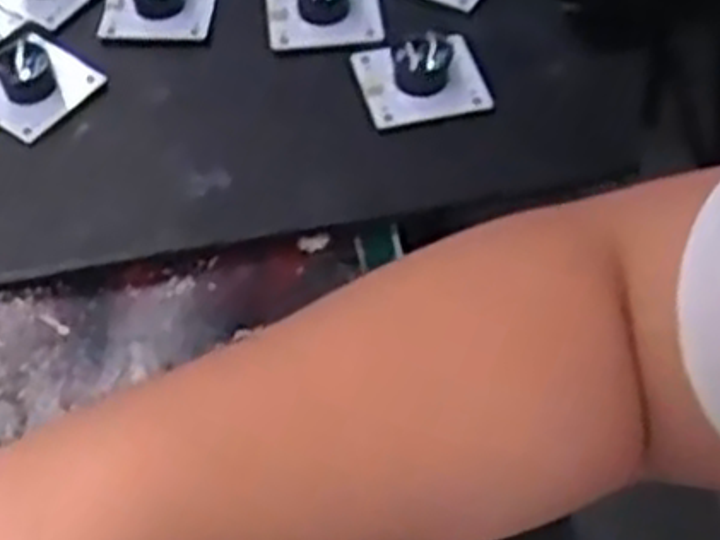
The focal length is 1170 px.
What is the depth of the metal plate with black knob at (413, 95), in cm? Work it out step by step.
Opposite edges: (363, 99), (478, 66)
Real span ≈ 4.5 cm
Apparent span = √((478 − 363)² + (99 − 66)²) = 120 px
Depth = focal length × real span / apparent span = 1170 × 4.5 / 120 = 43.9 cm
